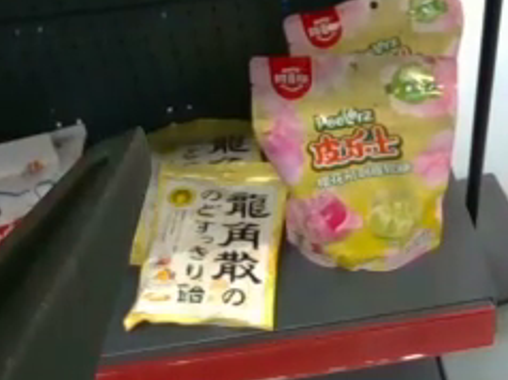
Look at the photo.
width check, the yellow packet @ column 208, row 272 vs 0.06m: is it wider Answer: Yes.
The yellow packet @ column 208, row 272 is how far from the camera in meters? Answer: Around 0.641m.
